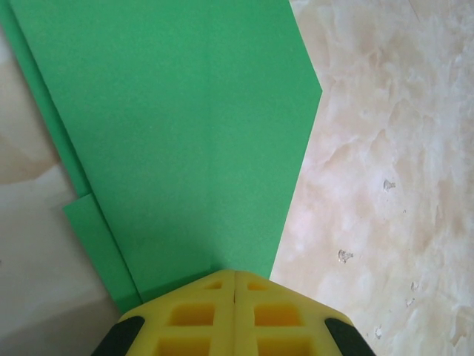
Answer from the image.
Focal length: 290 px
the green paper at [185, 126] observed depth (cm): 8.6
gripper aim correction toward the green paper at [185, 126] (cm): 1.5 left, 4.9 up
